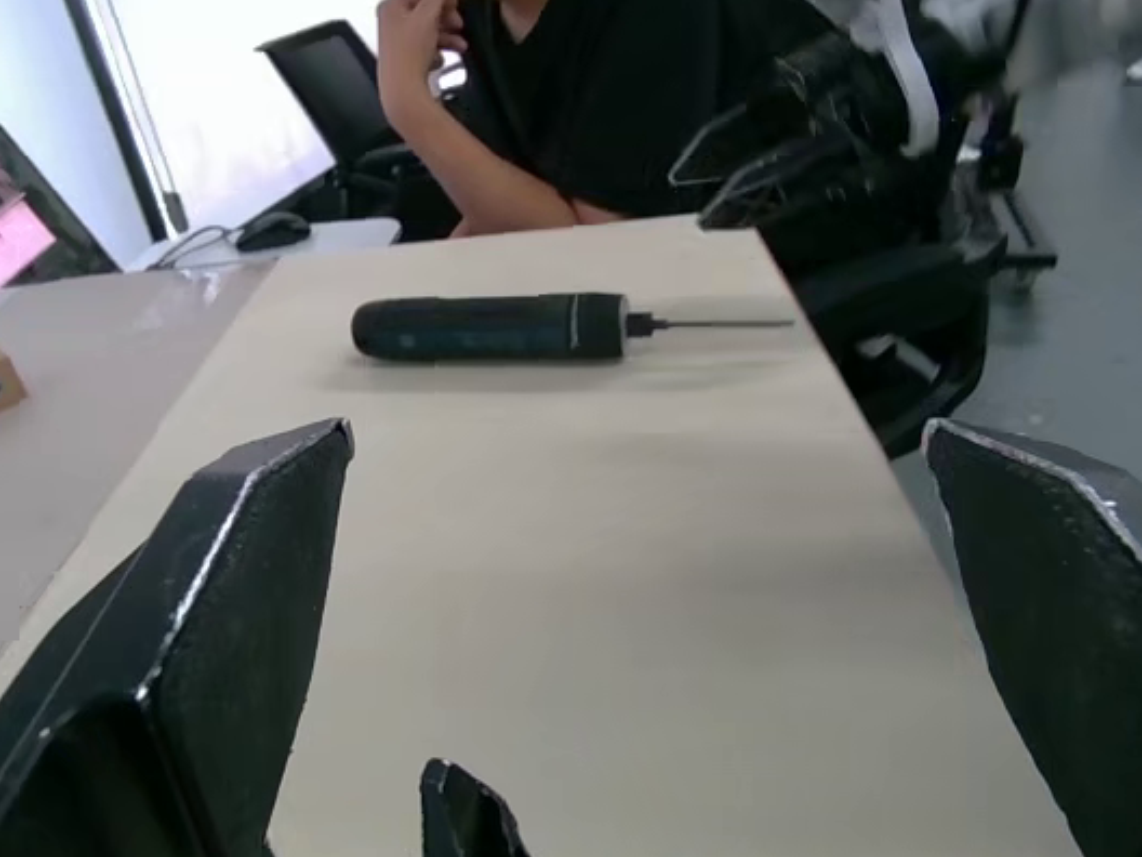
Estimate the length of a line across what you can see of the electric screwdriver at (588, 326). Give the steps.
True span: about 26.8 cm
Endpoints: (353, 329), (792, 324)
Apparent span = sqrt((792 - 353)^2 + (329 - 324)^2) = 439 px
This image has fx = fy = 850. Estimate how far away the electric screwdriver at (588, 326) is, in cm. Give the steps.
Distance = focal length * true span / apparent span = 850 * 26.8 / 439 = 51.9 cm
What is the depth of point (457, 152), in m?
0.847
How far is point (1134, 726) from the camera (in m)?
0.066
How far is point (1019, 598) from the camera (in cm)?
8.0
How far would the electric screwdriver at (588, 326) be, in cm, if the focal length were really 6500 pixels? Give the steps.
Distance = focal length * true span / apparent span = 6500 * 26.8 / 439 = 396.8 cm
